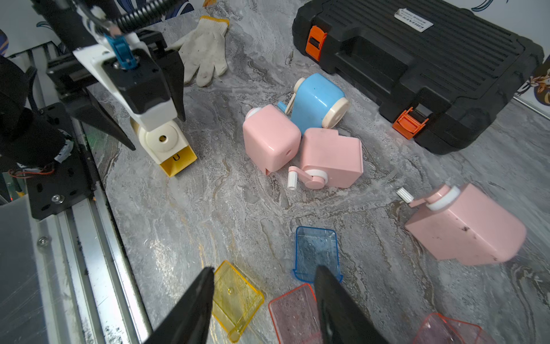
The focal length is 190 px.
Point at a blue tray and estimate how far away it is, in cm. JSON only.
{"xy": [316, 240], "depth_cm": 25.8}
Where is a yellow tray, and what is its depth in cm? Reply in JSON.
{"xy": [237, 299], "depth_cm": 22.7}
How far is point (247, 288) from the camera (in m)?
0.232
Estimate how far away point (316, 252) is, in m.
0.252
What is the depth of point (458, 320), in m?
0.223
